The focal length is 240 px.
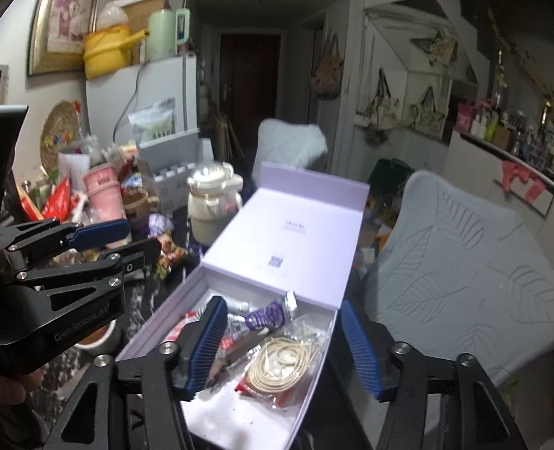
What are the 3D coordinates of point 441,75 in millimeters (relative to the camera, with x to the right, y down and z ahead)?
(1569, -1492, 1559)

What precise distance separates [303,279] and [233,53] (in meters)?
3.765

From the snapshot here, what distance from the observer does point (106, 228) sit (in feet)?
0.497

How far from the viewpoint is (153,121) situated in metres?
0.568

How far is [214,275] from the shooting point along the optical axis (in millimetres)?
361

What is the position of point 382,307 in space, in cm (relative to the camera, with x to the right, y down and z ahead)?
(22.5, 17.5, 45.6)

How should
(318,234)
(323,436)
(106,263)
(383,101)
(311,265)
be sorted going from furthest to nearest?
(383,101) > (318,234) > (311,265) > (323,436) > (106,263)

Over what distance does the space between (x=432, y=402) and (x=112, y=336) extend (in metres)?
0.556

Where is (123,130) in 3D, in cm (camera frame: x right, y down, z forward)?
(-64.7, -40.5, 80.3)

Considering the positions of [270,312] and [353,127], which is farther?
[353,127]

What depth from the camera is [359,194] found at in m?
0.433

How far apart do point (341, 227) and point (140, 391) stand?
39.3 centimetres

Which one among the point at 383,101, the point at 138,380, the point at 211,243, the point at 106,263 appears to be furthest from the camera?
the point at 383,101

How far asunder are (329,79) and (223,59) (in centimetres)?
209.5

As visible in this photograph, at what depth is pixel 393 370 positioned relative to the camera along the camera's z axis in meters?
0.067

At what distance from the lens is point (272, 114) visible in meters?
3.552

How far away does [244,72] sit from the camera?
310.1cm

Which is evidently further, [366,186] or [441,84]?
[441,84]

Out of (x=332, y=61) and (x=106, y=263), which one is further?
(x=332, y=61)

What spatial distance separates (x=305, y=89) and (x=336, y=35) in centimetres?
117.8

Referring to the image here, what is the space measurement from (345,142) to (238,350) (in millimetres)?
1858

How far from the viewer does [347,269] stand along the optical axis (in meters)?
0.344

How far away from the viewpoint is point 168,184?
0.561m
